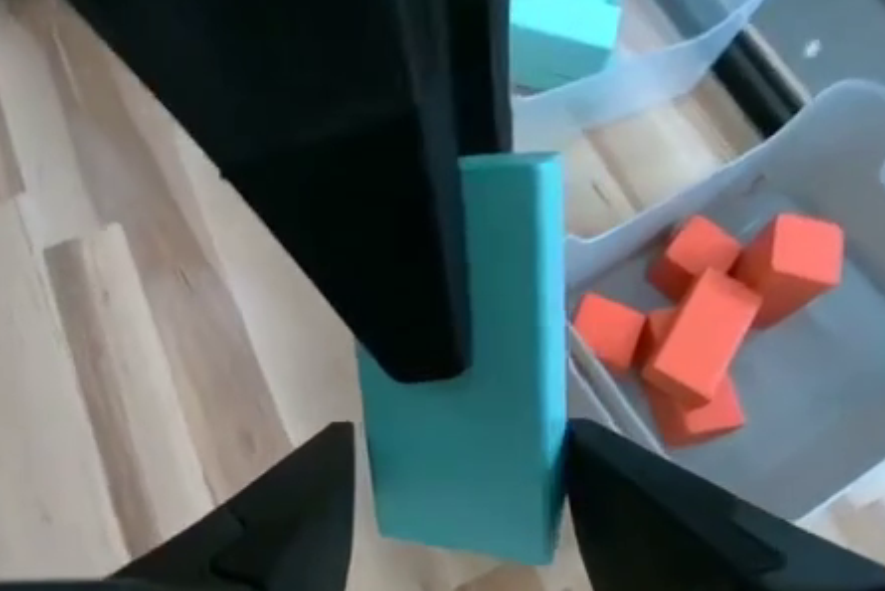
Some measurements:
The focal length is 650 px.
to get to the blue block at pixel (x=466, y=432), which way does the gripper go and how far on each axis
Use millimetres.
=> 1 mm to the left, 8 mm up and 10 mm back in the hand's frame.
